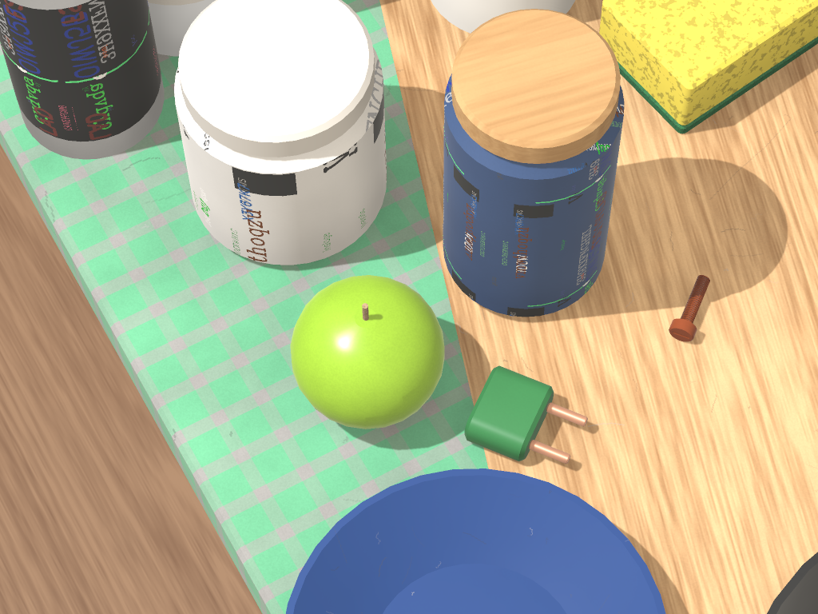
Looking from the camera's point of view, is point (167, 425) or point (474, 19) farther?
point (474, 19)

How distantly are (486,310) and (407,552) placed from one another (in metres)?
0.12

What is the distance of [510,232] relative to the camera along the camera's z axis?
2.944 feet

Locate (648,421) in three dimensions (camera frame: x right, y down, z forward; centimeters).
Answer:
(10.2, 4.9, 94.0)

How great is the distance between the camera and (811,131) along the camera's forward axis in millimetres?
1010

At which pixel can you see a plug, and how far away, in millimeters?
(515, 416), 923 millimeters

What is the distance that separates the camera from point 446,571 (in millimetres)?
904

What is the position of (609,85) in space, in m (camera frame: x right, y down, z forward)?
(0.078, -0.086, 0.857)

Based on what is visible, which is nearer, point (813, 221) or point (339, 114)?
point (339, 114)

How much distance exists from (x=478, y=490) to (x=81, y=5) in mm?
258

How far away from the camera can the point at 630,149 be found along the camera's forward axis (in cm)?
100.6

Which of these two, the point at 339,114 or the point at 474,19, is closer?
the point at 339,114

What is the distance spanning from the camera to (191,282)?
0.97 meters

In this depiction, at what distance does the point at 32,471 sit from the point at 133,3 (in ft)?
2.37

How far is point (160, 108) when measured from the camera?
1.02 metres

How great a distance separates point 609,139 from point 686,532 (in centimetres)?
17.0

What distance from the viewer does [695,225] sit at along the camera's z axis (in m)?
0.99

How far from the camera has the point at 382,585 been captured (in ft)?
2.94
